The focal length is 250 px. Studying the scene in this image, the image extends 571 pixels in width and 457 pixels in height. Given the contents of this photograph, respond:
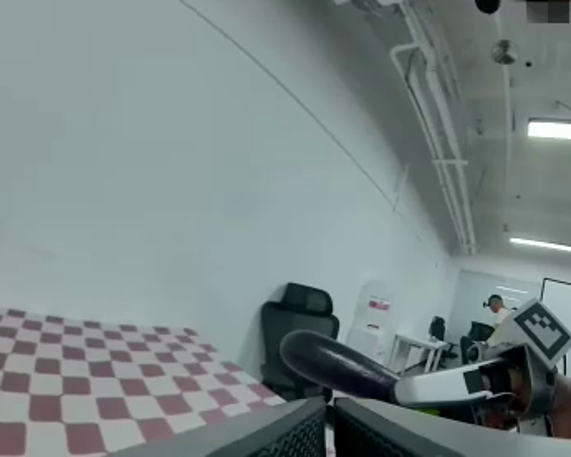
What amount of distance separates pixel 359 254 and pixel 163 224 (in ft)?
5.06

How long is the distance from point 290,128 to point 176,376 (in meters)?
1.33

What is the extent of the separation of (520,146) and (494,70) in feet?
4.43

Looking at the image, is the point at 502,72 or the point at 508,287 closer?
the point at 502,72

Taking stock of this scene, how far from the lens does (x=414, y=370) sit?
3463mm

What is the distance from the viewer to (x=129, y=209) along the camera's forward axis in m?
0.92

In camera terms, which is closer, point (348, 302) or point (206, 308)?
point (206, 308)

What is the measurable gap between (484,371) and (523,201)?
17.019 feet

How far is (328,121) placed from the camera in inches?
65.53

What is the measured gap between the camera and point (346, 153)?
5.984 feet

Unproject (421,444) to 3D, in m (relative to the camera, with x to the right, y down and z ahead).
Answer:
(0.038, 0.062, 0.048)

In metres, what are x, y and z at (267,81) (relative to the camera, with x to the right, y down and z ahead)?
(-0.115, -0.796, 1.310)

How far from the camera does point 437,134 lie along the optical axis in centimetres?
201.3

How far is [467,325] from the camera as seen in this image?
3901mm

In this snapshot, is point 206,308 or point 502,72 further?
point 502,72

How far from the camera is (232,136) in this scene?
1207mm

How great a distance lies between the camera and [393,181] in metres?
2.37

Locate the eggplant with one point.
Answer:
[333, 361]
